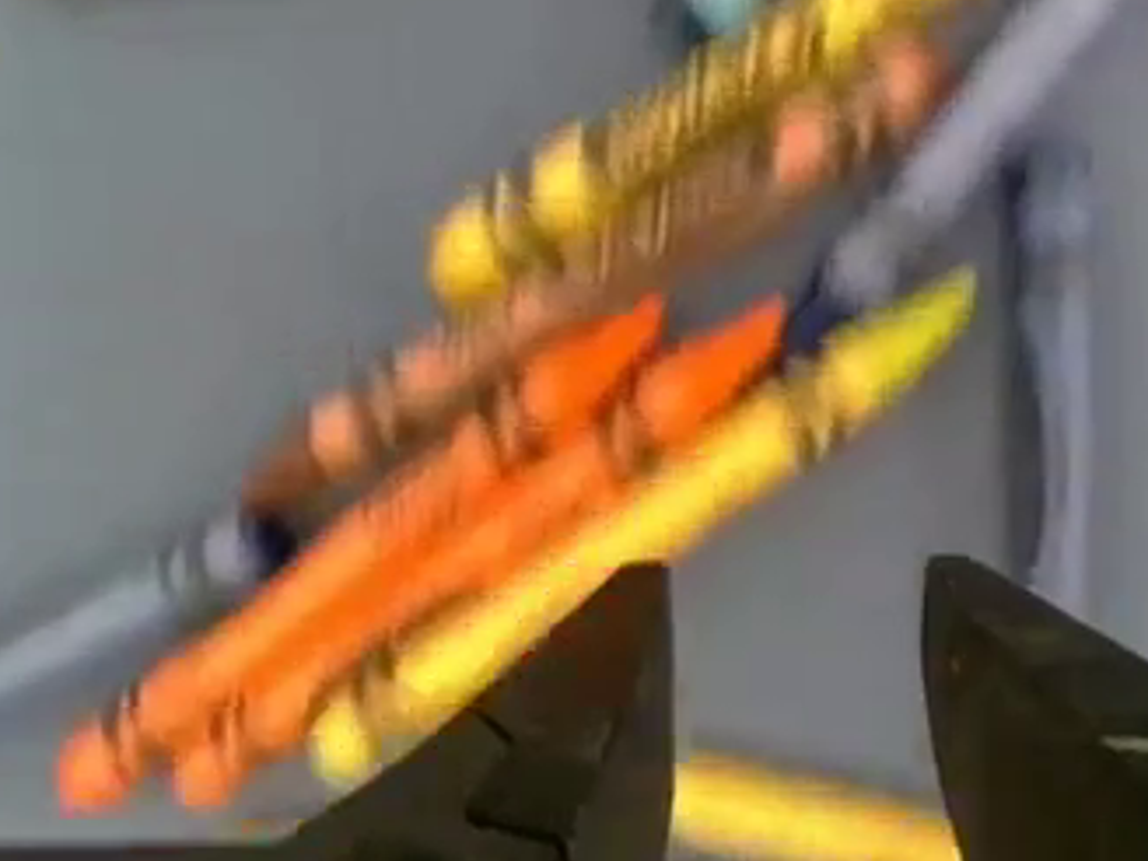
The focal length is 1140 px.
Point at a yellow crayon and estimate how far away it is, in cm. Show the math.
Pixel: (848, 383)
Edges: (313, 759), (976, 290)
Apparent size = √((976 − 313)² + (759 − 290)²) = 812 px
Physical size ≈ 9.5 cm
Distance from the camera = focal length × physical size ÷ apparent size = 1140 × 9.5 ÷ 812 = 13.3 cm
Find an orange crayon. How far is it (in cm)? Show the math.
Pixel: (544, 407)
Edges: (60, 796), (660, 309)
Apparent size = √((660 − 60)² + (796 − 309)²) = 773 px
Physical size ≈ 9.4 cm
Distance from the camera = focal length × physical size ÷ apparent size = 1140 × 9.4 ÷ 773 = 13.9 cm
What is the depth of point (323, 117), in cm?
12.3
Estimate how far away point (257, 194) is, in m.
0.12
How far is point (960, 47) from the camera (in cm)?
12.4
